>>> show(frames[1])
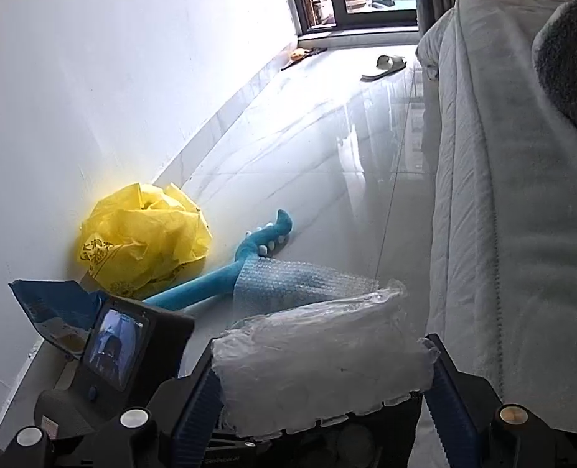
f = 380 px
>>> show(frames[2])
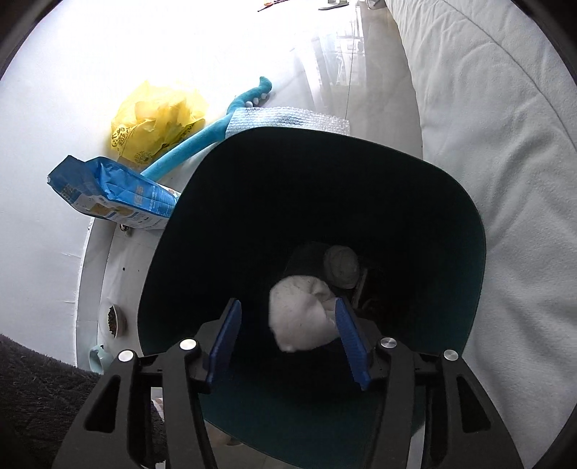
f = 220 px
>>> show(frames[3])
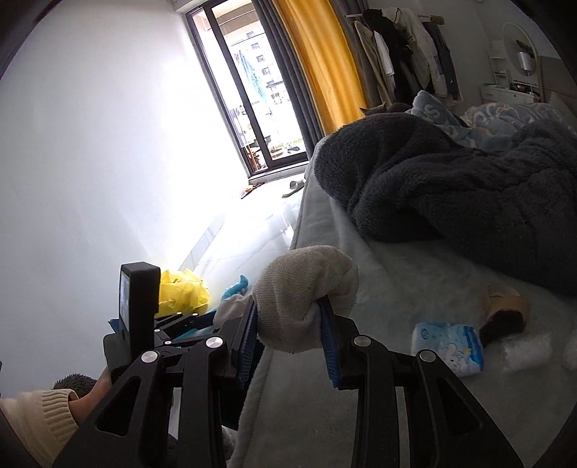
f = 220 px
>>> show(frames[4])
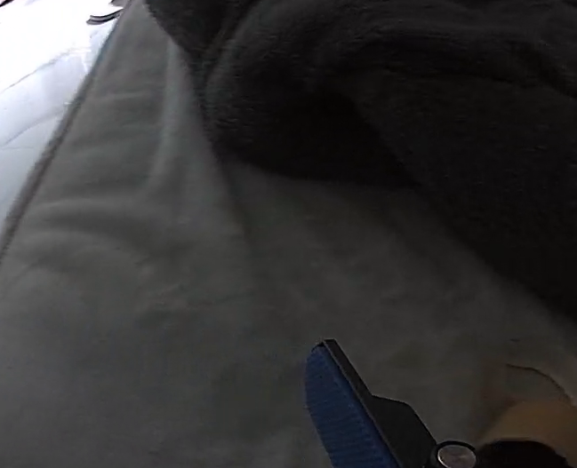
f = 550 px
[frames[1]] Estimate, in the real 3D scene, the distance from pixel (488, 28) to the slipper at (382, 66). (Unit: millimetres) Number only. 1079
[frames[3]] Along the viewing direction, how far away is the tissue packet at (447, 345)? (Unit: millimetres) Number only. 149
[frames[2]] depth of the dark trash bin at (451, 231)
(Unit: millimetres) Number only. 125
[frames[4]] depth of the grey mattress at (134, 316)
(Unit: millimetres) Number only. 241
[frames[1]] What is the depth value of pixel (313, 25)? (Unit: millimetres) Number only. 2105
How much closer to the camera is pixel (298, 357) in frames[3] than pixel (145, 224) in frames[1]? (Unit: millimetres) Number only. 668
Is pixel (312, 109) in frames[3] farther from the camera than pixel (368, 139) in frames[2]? Yes.
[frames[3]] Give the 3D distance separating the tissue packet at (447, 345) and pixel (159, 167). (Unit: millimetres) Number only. 1471
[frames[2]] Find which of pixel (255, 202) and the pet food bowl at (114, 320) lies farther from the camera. pet food bowl at (114, 320)
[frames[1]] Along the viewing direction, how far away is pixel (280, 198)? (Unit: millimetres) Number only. 1071
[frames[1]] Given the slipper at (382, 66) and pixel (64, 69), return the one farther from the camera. slipper at (382, 66)
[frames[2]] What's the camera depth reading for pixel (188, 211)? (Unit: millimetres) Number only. 167
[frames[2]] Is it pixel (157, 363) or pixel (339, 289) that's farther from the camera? pixel (339, 289)
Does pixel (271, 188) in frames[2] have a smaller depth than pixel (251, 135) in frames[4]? Yes.
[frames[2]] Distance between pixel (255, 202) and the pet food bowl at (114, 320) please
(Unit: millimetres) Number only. 636
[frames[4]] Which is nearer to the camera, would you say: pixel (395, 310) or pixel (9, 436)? pixel (9, 436)
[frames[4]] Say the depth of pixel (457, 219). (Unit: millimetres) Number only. 272
